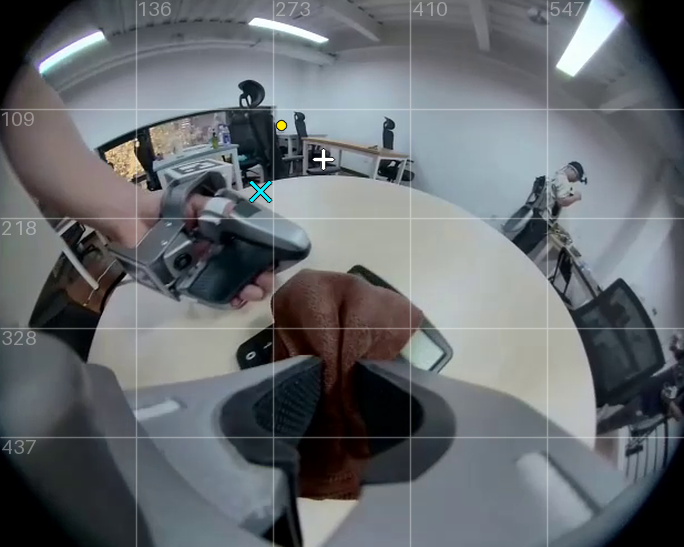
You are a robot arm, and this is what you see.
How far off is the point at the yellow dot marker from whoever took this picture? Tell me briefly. The camera is 2873 mm from the point at the yellow dot marker.
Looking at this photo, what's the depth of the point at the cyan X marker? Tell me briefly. It's about 398 mm away.
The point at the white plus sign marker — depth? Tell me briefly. It's roughly 2825 mm from the lens.
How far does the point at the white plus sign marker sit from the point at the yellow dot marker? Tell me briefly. About 1477 mm apart.
